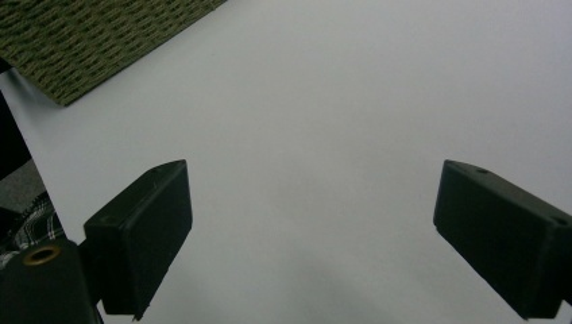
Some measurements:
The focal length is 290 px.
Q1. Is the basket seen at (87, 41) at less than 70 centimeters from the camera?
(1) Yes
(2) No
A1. (1)

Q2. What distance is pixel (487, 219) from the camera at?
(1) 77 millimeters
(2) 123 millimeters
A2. (1)

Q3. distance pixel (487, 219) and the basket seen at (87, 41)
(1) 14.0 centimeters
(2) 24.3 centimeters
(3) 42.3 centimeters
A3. (3)

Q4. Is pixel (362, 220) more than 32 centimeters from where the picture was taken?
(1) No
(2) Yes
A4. (1)

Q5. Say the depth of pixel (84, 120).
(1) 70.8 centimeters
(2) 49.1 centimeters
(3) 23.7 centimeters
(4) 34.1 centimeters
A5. (4)

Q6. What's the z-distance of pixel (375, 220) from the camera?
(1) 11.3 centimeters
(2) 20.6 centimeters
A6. (2)

